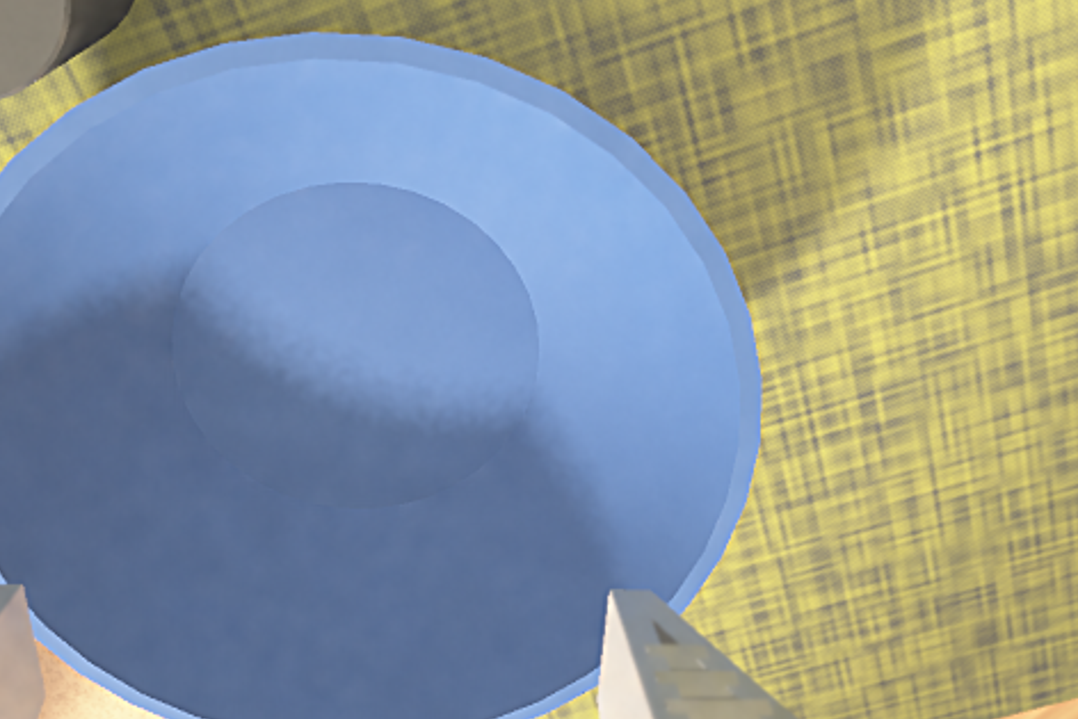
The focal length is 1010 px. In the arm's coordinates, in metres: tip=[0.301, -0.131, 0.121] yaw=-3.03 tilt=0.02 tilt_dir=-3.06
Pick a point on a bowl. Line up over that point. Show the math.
Bowl: pixel (336, 391)
Where the gripper would land: (355, 308)
Gap right in the picture ≈ -0.004 m
Gap up in the picture ≈ -0.016 m
Picture right, in the arm's axes = (cos(yaw), sin(yaw)) = (cos(-3.03), sin(-3.03)) = (-0.994, -0.111)
Picture up, in the arm's axes = (-sin(yaw), cos(yaw)) = (0.111, -0.994)
Move = gap right * picture right + gap up * picture up = -0.004 * (-0.994, -0.111) + (-0.016) * (0.111, -0.994) = (0.002, 0.016) m
New position = tip + move = (0.301, -0.131) + (0.002, 0.016) = (0.303, -0.115) m
Distance to move = sqrt(0.002^2 + 0.016^2) = 0.016 m
Lined up to begin with (within 0.02 m)? 0.016 < 0.02, so yes
